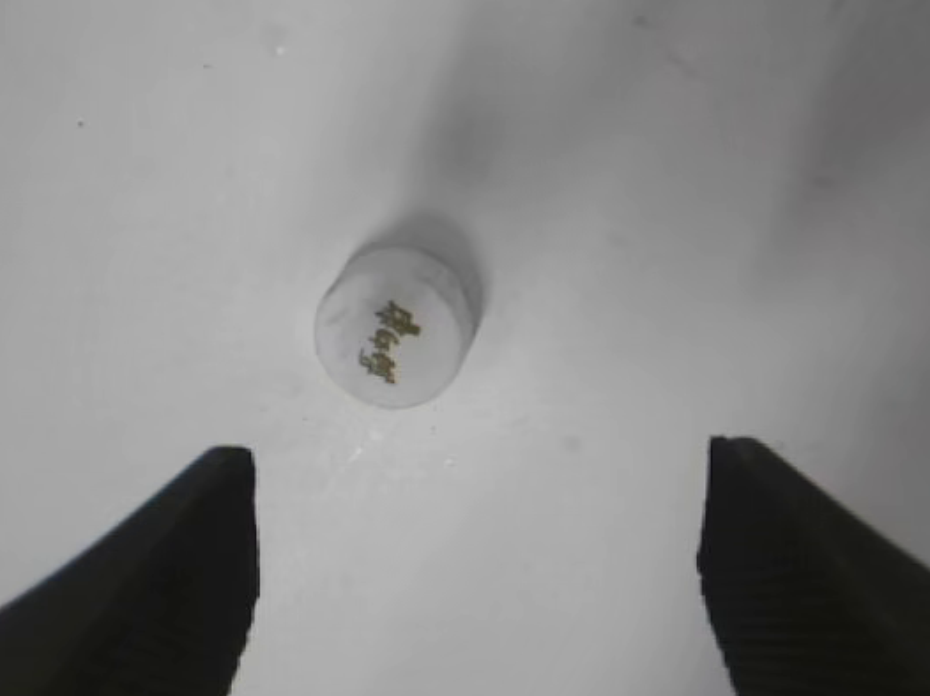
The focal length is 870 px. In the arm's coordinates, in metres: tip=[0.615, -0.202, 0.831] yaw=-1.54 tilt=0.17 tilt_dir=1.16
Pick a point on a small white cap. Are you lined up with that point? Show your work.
Small white cap: pixel (393, 329)
Going straight down, the gripper lands at: (519, 350)
Offset right in the image ~ -0.022 m
Offset up in the image ~ 0.008 m
Image right, in the arm's axes = (cos(yaw), sin(yaw)) = (cos(-1.54), sin(-1.54)) = (0.031, -1.000)
Image up, in the arm's axes = (-sin(yaw), cos(yaw)) = (1.000, 0.031)
Move = offset right * image right + offset up * image up = -0.022 * (0.031, -1.000) + 0.008 * (1.000, 0.031) = (0.007, 0.022) m
Goal = tip + move = (0.615, -0.202) + (0.007, 0.022) = (0.622, -0.180) m
Length of the move = sqrt(0.007**2 + 0.022**2) = 0.023 m
Lined up (within 0.02 m)? 0.023 >= 0.02, so no
